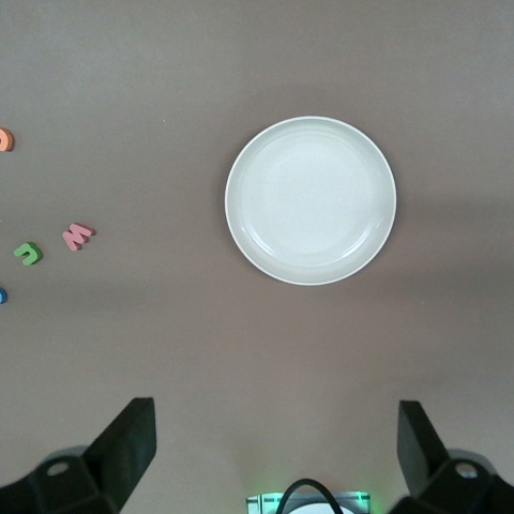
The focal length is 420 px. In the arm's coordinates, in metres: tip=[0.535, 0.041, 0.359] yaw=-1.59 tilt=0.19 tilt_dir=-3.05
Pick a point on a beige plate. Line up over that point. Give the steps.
Beige plate: pixel (311, 199)
Where the gripper would land: (289, 221)
Error right in the picture: about 0.027 m
Error up in the picture: about 0.026 m
Picture right, in the arm's axes = (cos(yaw), sin(yaw)) = (cos(-1.59), sin(-1.59)) = (-0.019, -1.000)
Picture up, in the arm's axes = (-sin(yaw), cos(yaw)) = (1.000, -0.019)
Move = error right * picture right + error up * picture up = 0.027 * (-0.019, -1.000) + 0.026 * (1.000, -0.019) = (0.025, -0.027) m
New position = tip + move = (0.535, 0.041) + (0.025, -0.027) = (0.560, 0.014) m
Length of the move = sqrt(0.025^2 + (-0.027)^2) = 0.037 m
Lined up to begin with (within 0.02 m)? 0.037 >= 0.02, so no
